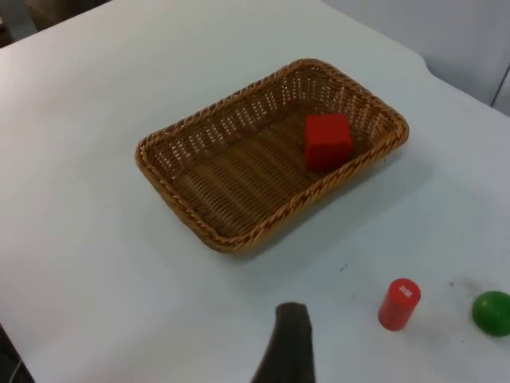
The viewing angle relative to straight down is 39 deg.
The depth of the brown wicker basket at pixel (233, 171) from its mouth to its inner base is 53 millimeters.
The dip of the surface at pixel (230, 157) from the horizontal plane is 1 deg.
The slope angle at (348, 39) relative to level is 0 deg.
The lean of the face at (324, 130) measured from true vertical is 90 deg.
